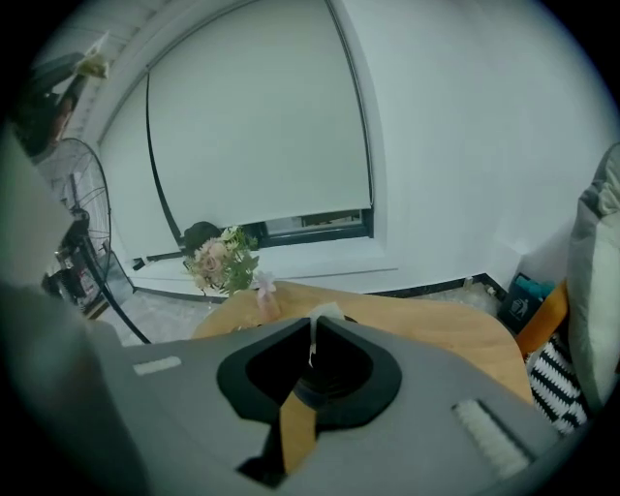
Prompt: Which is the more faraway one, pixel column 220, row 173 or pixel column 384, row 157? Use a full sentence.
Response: Of the two, pixel column 220, row 173 and pixel column 384, row 157, the farther is pixel column 220, row 173.

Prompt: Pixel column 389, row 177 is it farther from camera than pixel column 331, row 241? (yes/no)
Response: no

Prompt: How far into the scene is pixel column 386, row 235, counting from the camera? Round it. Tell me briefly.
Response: Pixel column 386, row 235 is at a depth of 73cm.

